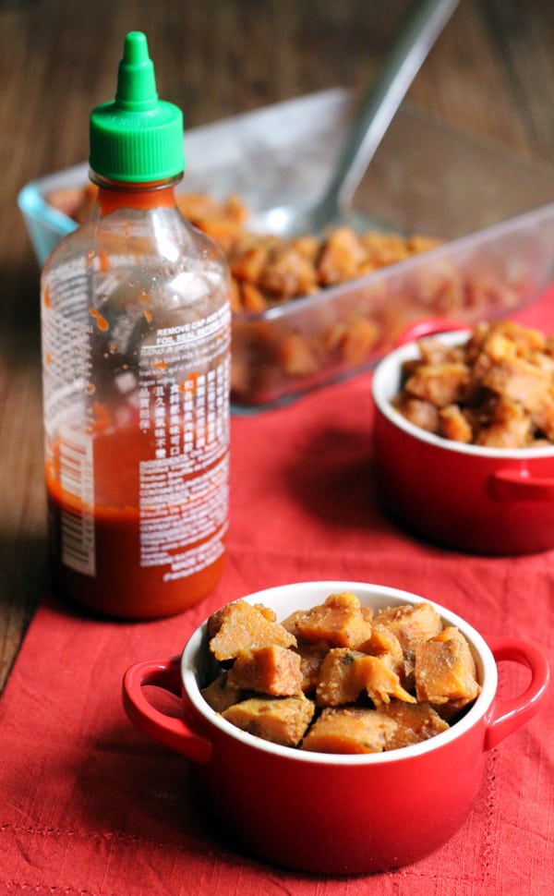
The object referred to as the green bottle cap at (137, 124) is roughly 0.052 meters long.
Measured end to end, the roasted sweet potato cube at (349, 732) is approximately 0.030 meters.
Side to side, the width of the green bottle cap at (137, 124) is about 0.031 meters.
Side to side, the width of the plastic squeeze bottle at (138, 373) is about 0.067 meters.
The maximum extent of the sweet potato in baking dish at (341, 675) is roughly 0.084 meters.
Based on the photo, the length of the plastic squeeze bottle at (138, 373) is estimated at 0.218 meters.
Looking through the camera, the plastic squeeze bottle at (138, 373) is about 0.679 meters away.
